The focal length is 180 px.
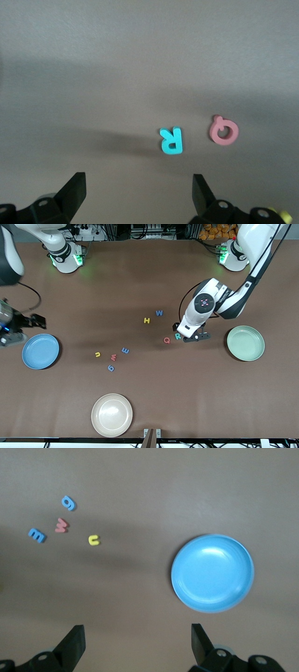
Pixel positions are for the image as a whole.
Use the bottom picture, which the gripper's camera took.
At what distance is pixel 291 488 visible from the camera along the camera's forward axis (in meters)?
0.406

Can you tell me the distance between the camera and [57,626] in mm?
517

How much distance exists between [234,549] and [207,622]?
0.210 metres

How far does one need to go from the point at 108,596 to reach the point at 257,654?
0.450 metres

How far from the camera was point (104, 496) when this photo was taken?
1.411 ft

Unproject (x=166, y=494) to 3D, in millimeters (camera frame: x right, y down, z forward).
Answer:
(37, -154, 423)

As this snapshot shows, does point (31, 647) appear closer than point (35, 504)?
No

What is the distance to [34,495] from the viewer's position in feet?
1.435

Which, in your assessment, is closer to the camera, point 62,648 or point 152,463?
point 62,648

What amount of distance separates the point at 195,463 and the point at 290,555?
319 mm

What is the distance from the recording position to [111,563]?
467 millimetres

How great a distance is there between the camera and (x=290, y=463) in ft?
1.294

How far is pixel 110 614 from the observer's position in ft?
1.641

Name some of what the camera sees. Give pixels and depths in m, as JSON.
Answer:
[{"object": "blue plate", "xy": [213, 573], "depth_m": 0.453}]

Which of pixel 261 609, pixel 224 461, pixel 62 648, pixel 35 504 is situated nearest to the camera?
pixel 62 648

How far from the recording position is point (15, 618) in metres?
0.518

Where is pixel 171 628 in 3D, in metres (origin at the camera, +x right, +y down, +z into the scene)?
(0.059, 0.186, 0.500)

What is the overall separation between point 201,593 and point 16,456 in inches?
21.73
